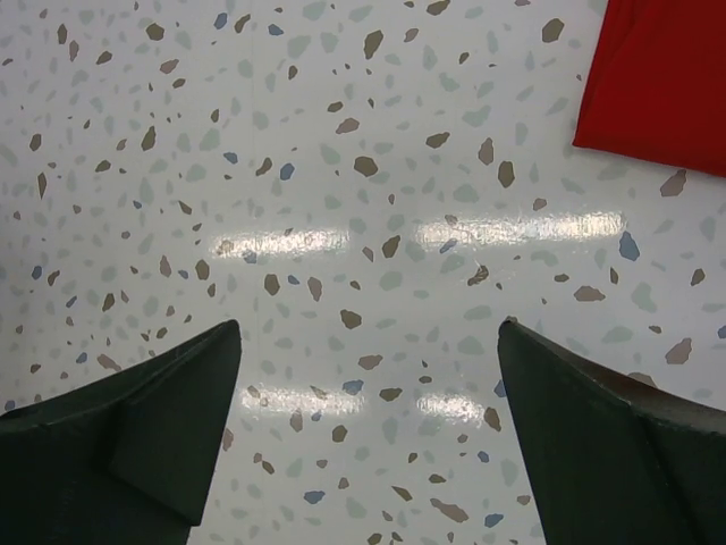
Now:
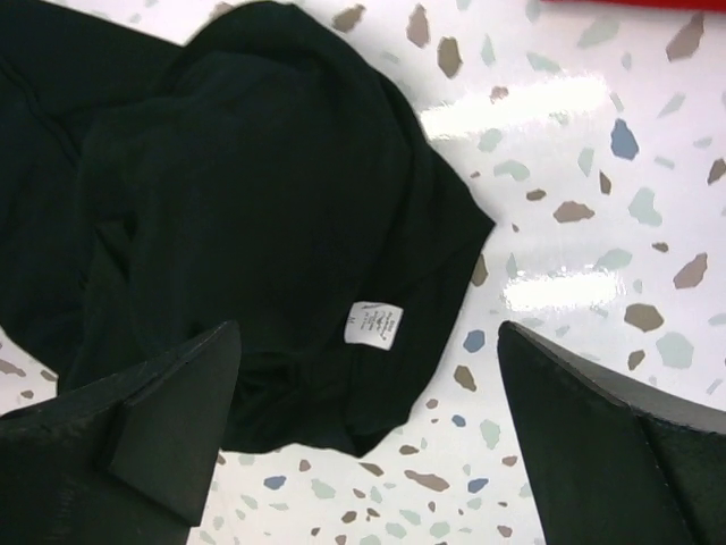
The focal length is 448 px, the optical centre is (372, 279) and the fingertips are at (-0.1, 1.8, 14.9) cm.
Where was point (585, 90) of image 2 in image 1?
[602, 208]
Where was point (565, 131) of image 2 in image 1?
[586, 234]
